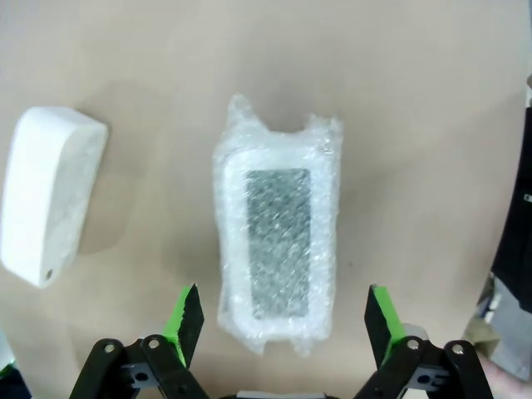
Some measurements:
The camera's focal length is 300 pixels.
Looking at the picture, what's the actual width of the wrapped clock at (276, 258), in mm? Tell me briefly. In reality, the wrapped clock at (276, 258) is 79 mm wide.
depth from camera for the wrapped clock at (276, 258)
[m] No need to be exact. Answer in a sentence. From where the picture was taken, the wrapped clock at (276, 258) is about 0.20 m away.
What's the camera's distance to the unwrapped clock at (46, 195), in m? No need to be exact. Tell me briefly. The unwrapped clock at (46, 195) sits 0.16 m from the camera.
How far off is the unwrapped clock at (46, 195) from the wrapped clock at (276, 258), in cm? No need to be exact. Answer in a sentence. The distance separating the wrapped clock at (276, 258) and the unwrapped clock at (46, 195) is roughly 16 cm.
